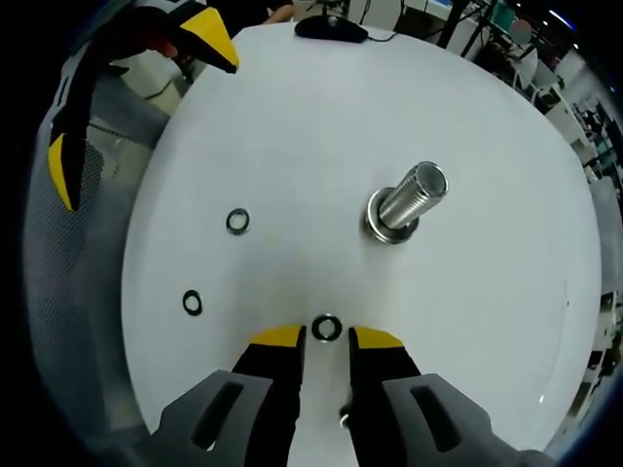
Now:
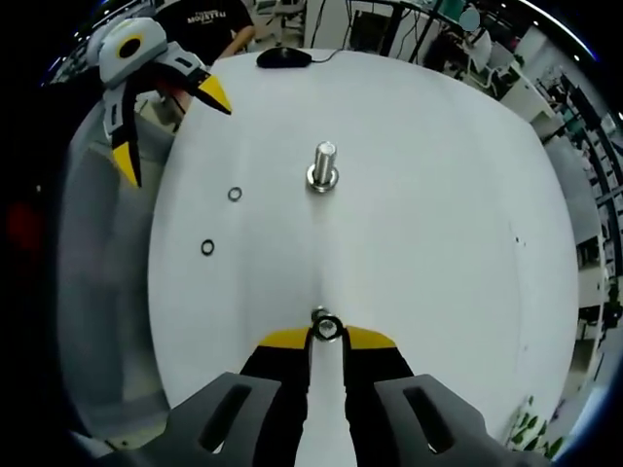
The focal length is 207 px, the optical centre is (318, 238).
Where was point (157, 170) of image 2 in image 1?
[144, 155]
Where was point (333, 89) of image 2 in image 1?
[397, 75]
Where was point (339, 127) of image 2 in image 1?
[409, 129]
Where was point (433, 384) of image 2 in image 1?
on the gripper
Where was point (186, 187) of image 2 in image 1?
[173, 190]
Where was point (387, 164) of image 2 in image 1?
[470, 198]
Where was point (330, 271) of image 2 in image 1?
hidden
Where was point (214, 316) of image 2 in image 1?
hidden
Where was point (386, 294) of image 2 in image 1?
hidden
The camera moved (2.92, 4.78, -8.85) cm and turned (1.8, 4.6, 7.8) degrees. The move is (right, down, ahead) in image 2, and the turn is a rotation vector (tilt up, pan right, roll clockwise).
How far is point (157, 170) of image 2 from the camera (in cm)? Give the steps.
In image 1: (144, 155)
Lens distortion: too large to triangulate
Depth by eye ≈ 23.2 cm
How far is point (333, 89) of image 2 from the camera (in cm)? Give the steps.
In image 1: (397, 75)
Lens distortion: too large to triangulate
Depth by eye ≈ 28.4 cm
